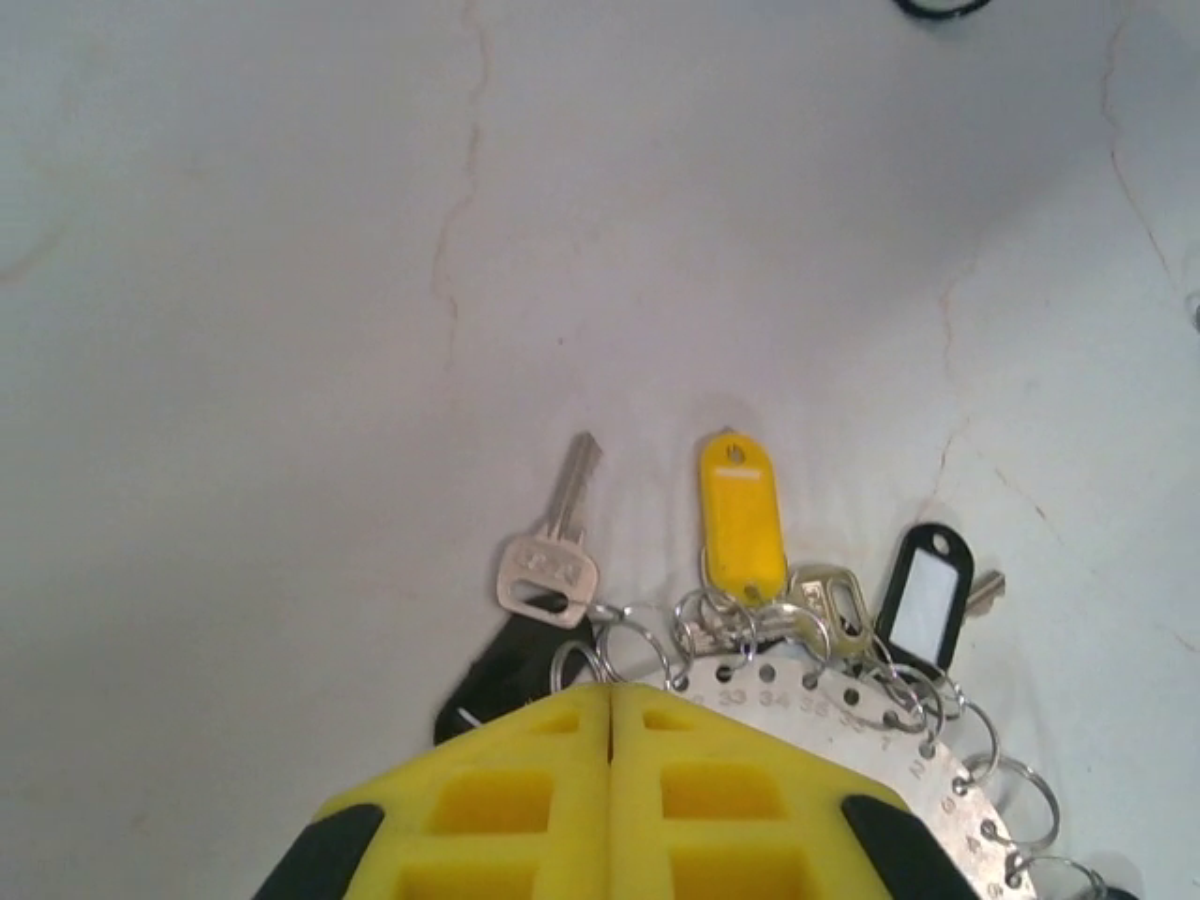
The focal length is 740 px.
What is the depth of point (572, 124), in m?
0.245
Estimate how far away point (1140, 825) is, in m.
0.195
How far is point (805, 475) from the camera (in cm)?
21.4
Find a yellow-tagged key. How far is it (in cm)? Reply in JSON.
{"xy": [741, 516], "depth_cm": 20.1}
